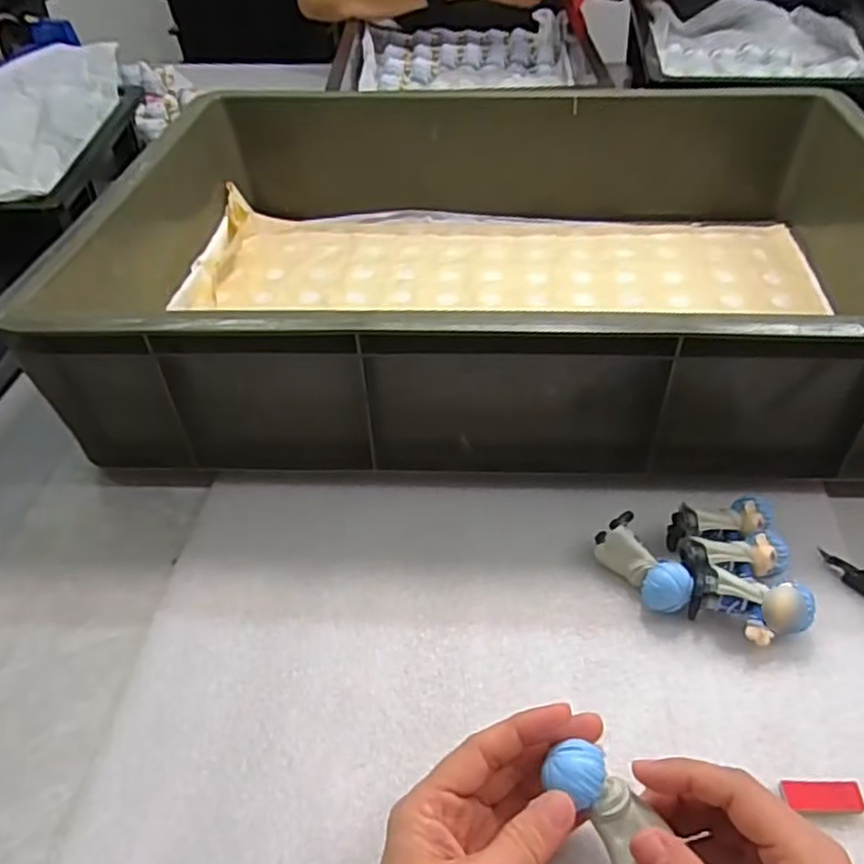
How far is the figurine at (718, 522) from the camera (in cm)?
42.2
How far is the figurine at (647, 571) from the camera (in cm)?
40.5
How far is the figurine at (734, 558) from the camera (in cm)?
40.4
